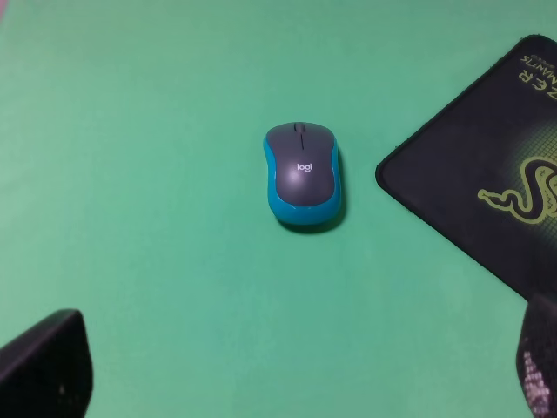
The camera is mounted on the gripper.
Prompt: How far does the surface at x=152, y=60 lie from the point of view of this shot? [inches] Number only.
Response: 19.3

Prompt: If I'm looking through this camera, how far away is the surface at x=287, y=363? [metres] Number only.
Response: 0.348

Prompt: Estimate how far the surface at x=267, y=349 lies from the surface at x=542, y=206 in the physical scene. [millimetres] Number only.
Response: 240

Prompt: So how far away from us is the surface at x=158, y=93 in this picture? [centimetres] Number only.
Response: 46.9

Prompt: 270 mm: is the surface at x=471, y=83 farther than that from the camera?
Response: Yes.

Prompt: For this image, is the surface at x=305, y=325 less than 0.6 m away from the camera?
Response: Yes.

